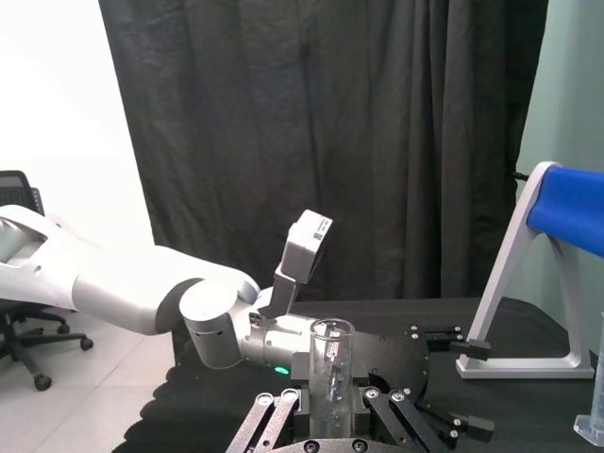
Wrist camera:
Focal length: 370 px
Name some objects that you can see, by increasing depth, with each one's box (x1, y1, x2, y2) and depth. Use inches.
white metal stand: [456, 162, 594, 379], 17.0 in
black curtain: [100, 0, 547, 300], 39.8 in
black office chair: [0, 171, 93, 391], 73.8 in

